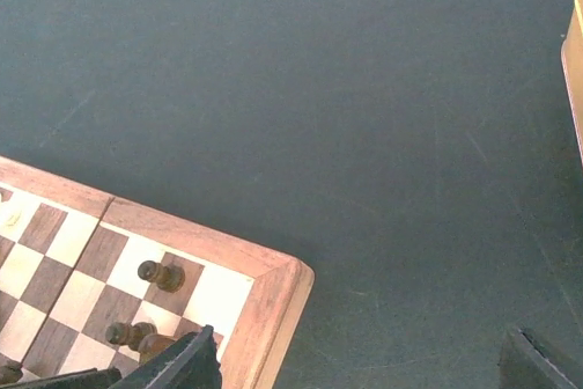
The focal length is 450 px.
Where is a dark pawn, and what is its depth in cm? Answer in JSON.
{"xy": [167, 277], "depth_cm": 24.9}
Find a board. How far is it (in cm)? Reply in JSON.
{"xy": [61, 280], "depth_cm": 28.2}
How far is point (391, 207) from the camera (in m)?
0.272
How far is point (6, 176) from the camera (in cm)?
33.2
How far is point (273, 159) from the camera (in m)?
0.307
